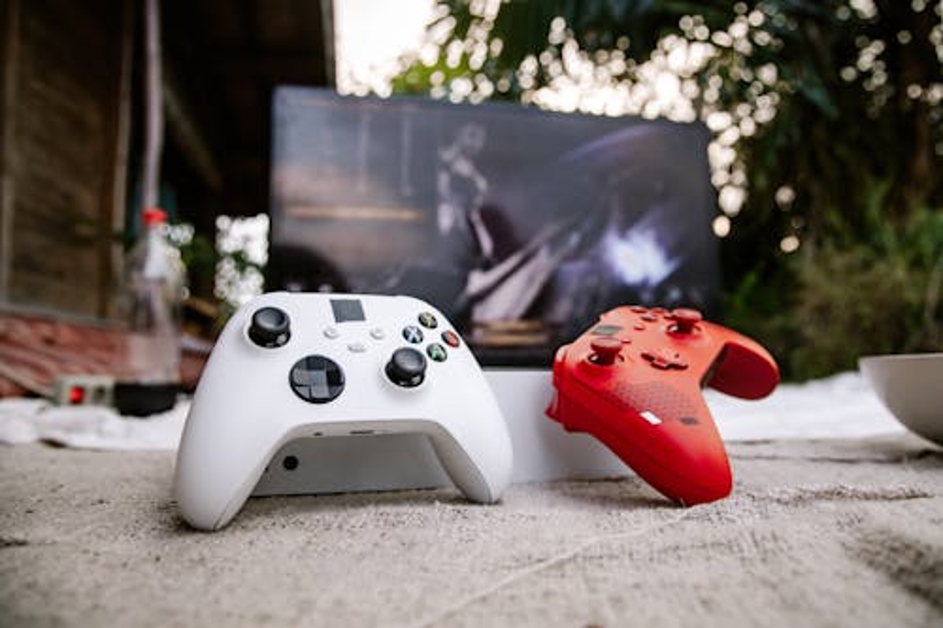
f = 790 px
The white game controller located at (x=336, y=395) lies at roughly 35.2 cm from the camera.
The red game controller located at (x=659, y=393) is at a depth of 38.4 cm.
